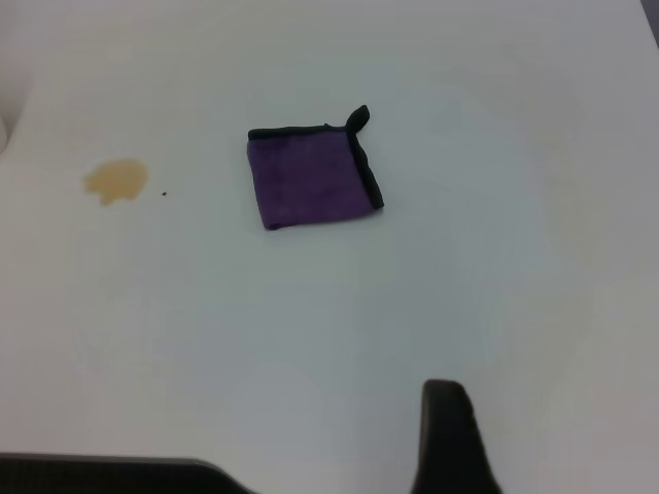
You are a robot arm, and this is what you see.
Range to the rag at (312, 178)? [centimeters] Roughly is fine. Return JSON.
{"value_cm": 59}

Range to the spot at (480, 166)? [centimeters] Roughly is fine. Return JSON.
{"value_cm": 60}

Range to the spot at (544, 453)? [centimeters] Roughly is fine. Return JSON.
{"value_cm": 46}

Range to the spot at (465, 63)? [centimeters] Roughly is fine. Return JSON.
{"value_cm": 68}

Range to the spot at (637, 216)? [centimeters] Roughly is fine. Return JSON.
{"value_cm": 57}

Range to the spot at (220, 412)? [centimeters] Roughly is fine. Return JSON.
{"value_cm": 48}

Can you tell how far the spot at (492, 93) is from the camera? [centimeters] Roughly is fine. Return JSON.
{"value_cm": 66}

